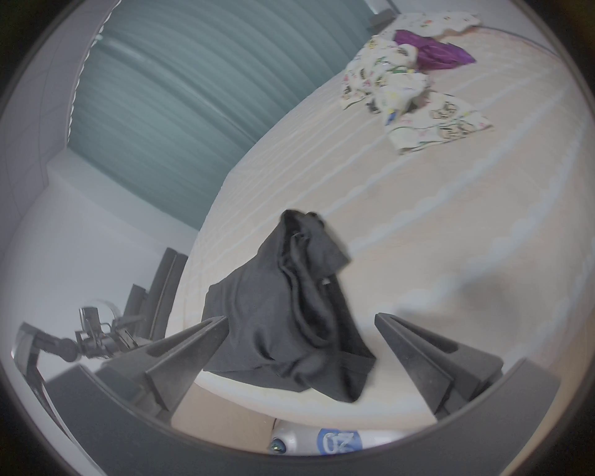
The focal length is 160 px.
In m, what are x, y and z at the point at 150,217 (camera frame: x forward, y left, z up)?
(1.708, 2.009, 0.293)

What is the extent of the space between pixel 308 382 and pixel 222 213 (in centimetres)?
68.9

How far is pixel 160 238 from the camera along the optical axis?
1.762 meters

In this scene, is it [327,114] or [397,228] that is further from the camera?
[327,114]

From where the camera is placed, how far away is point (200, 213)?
2.037m

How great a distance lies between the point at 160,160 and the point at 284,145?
1.815 meters

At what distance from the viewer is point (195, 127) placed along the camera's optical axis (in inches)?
47.92

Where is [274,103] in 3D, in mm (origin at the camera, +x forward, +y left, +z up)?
(1162, 200, 1202)

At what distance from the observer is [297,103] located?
46.52 inches

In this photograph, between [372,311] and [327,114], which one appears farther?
[327,114]

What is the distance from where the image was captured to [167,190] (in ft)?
5.499

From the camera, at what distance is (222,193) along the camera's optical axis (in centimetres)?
98.5

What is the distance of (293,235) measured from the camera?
0.195 metres

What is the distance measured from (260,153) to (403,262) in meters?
0.872

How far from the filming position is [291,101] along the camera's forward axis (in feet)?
3.811

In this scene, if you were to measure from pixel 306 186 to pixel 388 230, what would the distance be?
18.9 cm

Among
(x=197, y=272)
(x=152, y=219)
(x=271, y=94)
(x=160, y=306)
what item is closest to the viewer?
(x=197, y=272)

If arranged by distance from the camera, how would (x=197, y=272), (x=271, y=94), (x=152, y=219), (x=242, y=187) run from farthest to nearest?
(x=152, y=219) → (x=271, y=94) → (x=242, y=187) → (x=197, y=272)

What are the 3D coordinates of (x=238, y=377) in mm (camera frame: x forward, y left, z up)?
(173, 83, -195)

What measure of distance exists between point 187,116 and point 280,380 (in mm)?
1935

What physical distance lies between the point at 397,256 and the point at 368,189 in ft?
0.330

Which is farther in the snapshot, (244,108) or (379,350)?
(244,108)

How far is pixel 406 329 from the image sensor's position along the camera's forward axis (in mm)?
64
